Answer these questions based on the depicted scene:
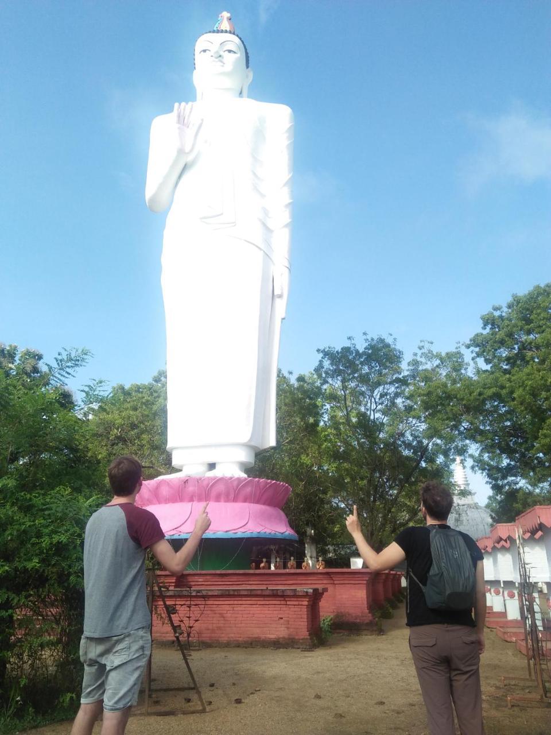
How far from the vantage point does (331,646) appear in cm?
788

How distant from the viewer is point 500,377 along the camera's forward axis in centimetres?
1772

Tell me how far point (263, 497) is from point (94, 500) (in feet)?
20.1

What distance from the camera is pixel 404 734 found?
400 centimetres

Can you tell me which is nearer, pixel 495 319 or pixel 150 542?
pixel 150 542

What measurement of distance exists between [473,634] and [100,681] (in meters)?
1.53

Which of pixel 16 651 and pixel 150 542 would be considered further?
pixel 16 651

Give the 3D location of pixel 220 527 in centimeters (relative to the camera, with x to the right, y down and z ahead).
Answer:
(-84, 245, 995)

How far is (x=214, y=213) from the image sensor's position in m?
11.8

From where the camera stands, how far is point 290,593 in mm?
7434

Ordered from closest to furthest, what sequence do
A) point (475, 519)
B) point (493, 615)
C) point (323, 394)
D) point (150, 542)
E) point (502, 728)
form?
point (150, 542) → point (502, 728) → point (493, 615) → point (323, 394) → point (475, 519)

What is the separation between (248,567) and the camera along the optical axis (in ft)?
34.9

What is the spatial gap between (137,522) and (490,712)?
3.28m

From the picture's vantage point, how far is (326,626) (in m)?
8.79

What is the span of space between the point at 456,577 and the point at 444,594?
0.08 m

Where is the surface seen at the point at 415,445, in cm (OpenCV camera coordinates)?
(418, 233, 1938)

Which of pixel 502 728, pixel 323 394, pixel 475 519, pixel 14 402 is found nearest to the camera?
pixel 502 728

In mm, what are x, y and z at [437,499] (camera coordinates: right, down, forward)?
(706, 576, 2830)

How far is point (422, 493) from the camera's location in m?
2.95

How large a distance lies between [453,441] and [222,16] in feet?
40.1

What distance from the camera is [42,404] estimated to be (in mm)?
4961

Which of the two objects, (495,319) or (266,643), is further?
(495,319)

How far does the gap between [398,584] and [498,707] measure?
13.7 meters
